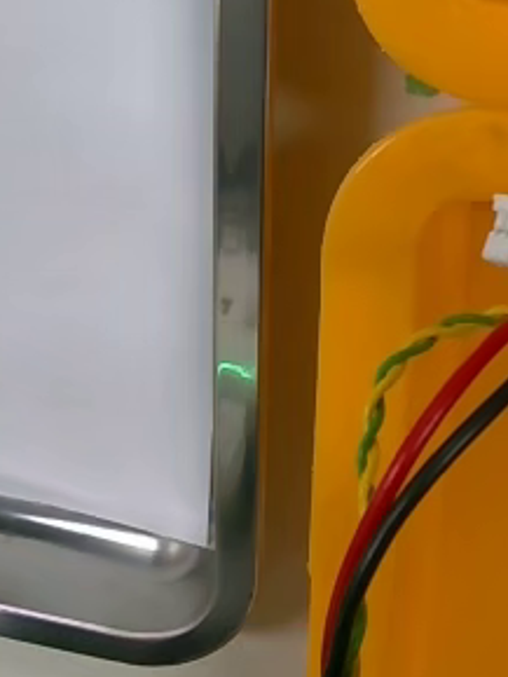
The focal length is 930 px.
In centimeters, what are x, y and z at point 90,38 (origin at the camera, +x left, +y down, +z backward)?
(3.9, -7.1, -22.3)

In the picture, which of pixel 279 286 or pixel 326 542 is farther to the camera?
pixel 279 286

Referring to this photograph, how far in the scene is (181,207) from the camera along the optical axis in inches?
9.15

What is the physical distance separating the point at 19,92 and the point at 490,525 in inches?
6.44

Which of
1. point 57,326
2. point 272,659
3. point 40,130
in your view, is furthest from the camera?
point 272,659

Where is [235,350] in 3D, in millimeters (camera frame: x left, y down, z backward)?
(4, 3, -214)

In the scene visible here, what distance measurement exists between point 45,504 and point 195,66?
13.9 cm

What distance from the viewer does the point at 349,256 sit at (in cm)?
15.7

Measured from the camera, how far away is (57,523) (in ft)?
0.925

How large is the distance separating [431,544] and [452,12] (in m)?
0.154

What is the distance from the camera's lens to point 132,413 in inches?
10.24

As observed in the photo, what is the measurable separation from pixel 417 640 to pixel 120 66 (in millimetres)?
173

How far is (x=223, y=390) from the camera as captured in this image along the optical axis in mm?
219

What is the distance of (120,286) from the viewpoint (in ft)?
0.809

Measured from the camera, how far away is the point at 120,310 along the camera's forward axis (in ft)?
0.818

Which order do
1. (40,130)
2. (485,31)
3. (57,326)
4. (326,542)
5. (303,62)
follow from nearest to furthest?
(485,31) < (326,542) < (303,62) < (40,130) < (57,326)

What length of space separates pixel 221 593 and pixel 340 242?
0.390ft

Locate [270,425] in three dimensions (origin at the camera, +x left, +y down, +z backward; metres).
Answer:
(-0.005, 0.024, -0.254)

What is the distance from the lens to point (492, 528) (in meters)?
0.240

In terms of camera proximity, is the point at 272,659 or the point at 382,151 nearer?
the point at 382,151

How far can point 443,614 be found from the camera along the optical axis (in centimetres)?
25.5

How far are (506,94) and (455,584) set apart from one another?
0.154m
